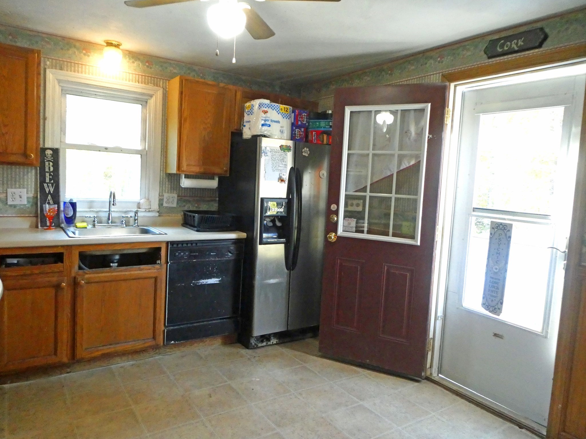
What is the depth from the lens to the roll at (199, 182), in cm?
349.5
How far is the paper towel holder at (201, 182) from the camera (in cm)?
349.5
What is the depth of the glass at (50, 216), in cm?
289.4
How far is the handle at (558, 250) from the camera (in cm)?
227.5
